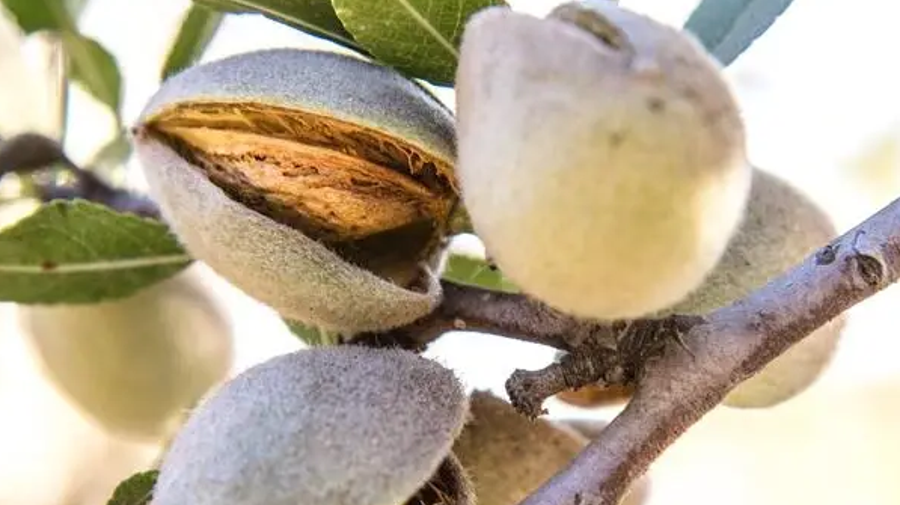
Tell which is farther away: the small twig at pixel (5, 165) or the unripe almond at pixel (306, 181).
the small twig
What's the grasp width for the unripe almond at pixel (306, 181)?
around 29 mm
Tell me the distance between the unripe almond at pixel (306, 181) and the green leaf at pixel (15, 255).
around 46 mm
